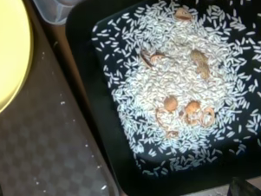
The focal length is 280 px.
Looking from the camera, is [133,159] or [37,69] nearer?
[133,159]

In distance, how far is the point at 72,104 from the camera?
29.5 cm

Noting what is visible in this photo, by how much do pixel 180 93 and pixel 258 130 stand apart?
75 millimetres

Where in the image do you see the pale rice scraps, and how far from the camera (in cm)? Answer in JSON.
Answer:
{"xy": [183, 91], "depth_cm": 26.0}

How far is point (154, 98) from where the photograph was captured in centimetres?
26.9

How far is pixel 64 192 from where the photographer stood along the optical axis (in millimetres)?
302

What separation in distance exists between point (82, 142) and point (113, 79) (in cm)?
7.4

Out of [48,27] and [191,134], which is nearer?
[191,134]

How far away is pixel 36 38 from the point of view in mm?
300

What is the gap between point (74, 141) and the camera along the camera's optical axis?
297 mm

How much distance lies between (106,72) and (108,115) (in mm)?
44

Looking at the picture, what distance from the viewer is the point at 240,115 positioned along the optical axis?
0.258 m

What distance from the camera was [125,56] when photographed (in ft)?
0.918

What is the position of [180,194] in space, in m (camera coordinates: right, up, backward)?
(0.044, -0.085, -0.250)

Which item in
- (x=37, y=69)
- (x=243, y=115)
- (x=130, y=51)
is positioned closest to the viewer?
(x=243, y=115)

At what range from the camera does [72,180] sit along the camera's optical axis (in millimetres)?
299

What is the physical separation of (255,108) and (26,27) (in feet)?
0.794

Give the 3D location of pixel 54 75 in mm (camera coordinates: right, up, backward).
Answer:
(-81, 25, -298)
